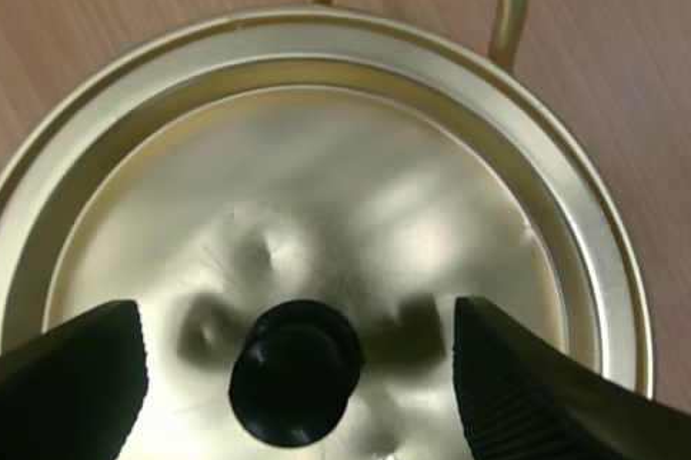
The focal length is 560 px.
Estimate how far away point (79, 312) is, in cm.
15.1
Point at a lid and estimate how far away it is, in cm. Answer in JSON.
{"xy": [321, 153], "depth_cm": 15.1}
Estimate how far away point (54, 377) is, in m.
0.09
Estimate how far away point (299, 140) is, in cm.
15.1
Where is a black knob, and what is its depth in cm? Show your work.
Location: (296, 375)
Edges: (264, 441), (327, 307)
Size in pixels = sqrt((327 - 264)^2 + (441 - 307)^2) = 148 px
Real size ≈ 3.0 cm
Distance = focal length * real size / size in pixels = 560 * 3.0 / 148 = 11.4 cm
